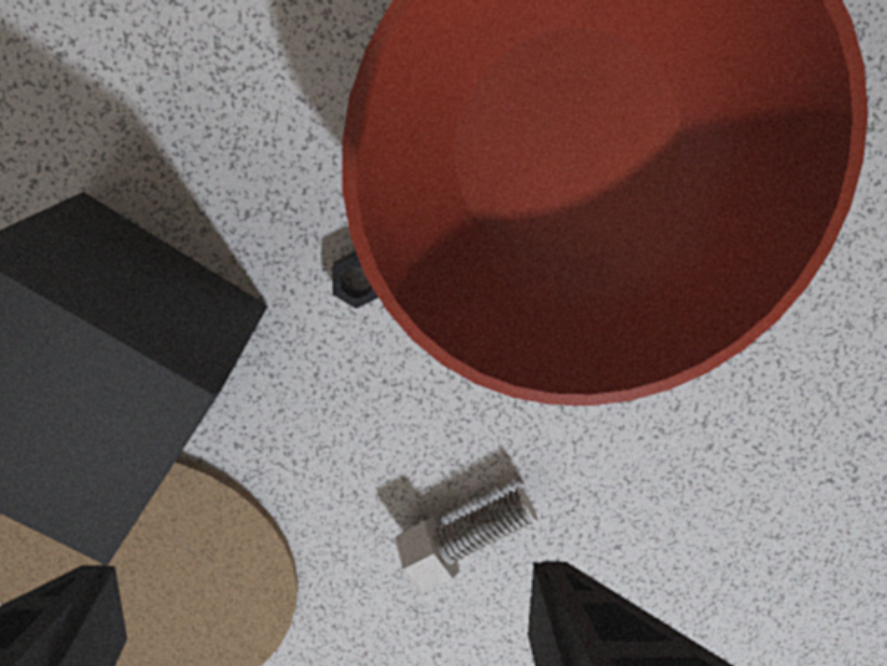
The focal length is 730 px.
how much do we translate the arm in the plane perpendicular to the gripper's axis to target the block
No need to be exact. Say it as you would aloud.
left: five centimetres / up: two centimetres
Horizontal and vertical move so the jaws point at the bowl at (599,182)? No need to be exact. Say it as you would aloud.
right: six centimetres / up: five centimetres
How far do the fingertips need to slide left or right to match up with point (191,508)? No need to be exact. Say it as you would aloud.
left: five centimetres
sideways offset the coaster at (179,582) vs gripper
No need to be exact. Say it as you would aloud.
left: six centimetres
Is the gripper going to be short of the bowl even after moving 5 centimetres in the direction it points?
yes
